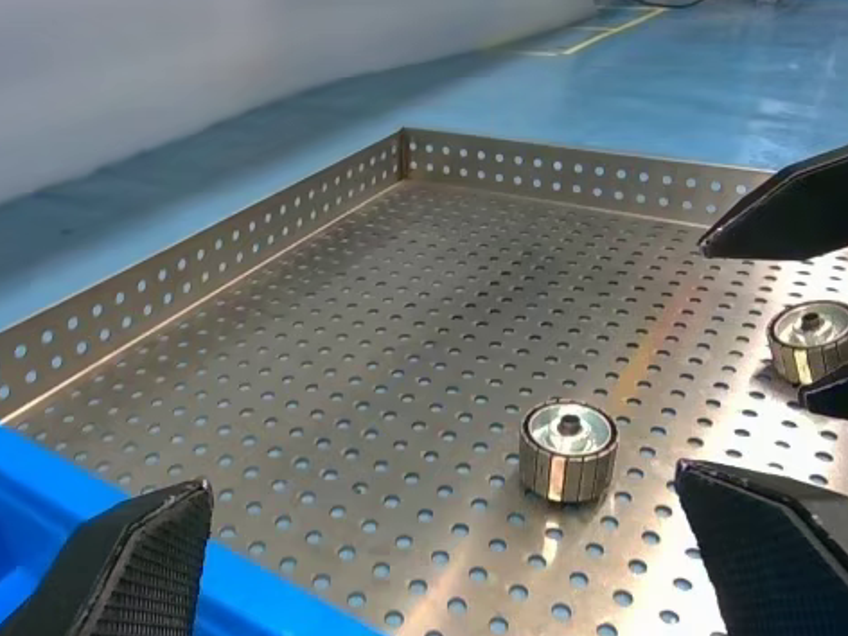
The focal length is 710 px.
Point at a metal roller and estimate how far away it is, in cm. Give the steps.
Position in the image: (568, 439)
Endpoints: (564, 502), (572, 400)
Size in the image = √((572 − 564)² + (502 − 400)²) = 102 px
Actual size ≈ 4.0 cm
Distance from the camera = focal length × actual size / size in the image = 710 × 4.0 / 102 = 27.8 cm
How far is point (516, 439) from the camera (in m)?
0.298
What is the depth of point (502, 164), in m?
0.519
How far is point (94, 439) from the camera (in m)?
0.312
